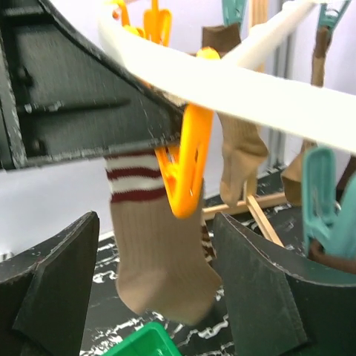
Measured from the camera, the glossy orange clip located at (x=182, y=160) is 131 mm away.
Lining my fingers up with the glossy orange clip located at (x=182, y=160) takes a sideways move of 13 mm to the right.
